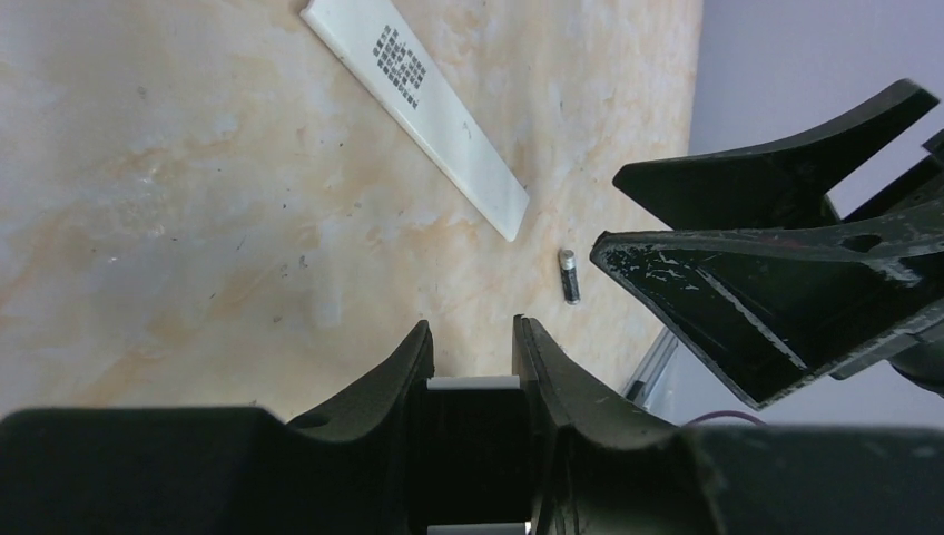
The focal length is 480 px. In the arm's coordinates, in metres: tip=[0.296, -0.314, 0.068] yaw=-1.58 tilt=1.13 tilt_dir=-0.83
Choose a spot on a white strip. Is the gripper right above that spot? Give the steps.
White strip: at (362, 28)
Going straight down, the gripper lands at: (362, 304)
Error right in the image: about -0.001 m
Error up in the image: about 0.093 m
Image right, in the arm's axes = (cos(yaw), sin(yaw)) = (cos(-1.58), sin(-1.58)) = (-0.009, -1.000)
Image up, in the arm's axes = (-sin(yaw), cos(yaw)) = (1.000, -0.009)
Move = error right * image right + error up * image up = -0.001 * (-0.009, -1.000) + 0.093 * (1.000, -0.009) = (0.093, 0.000) m
Goal = tip + move = (0.296, -0.314) + (0.093, 0.000) = (0.389, -0.314) m
Distance to move = sqrt(0.093^2 + 0.000^2) = 0.093 m
Lined up (within 0.02 m)? 0.093 >= 0.02, so no
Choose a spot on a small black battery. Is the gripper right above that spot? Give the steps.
Small black battery: at (564, 256)
Going straight down, the gripper lands at: (362, 304)
Error right in the image: about 0.172 m
Error up in the image: about -0.008 m (measured in the arm's xy plane; from this camera angle, the point appears above the landing spot)
Image right, in the arm's axes = (cos(yaw), sin(yaw)) = (cos(-1.58), sin(-1.58)) = (-0.009, -1.000)
Image up, in the arm's axes = (-sin(yaw), cos(yaw)) = (1.000, -0.009)
Move = error right * image right + error up * image up = 0.172 * (-0.009, -1.000) + (-0.008) * (1.000, -0.009) = (-0.010, -0.172) m
Goal = tip + move = (0.296, -0.314) + (-0.010, -0.172) = (0.286, -0.486) m
Distance to move = sqrt((-0.010)^2 + (-0.172)^2) = 0.172 m
Lined up (within 0.02 m)? 0.172 >= 0.02, so no
